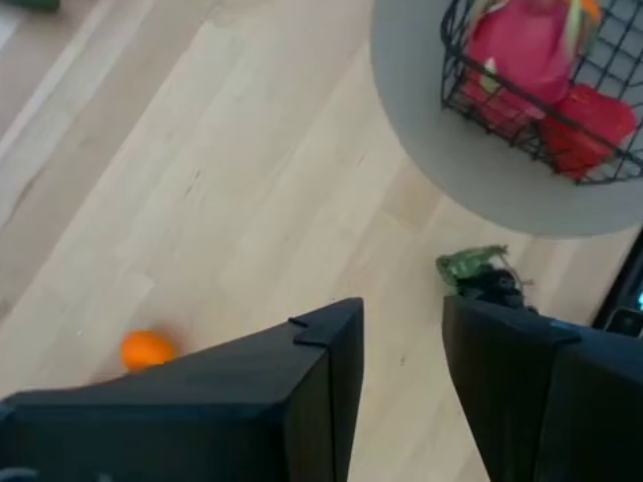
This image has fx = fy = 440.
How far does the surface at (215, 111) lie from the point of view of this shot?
Looks like 16.1 in.
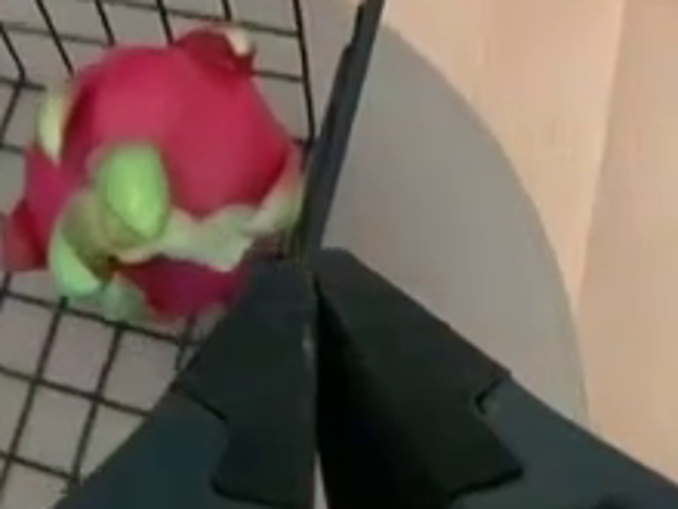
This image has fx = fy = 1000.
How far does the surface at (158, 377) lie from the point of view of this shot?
Looks like 14.4 in.
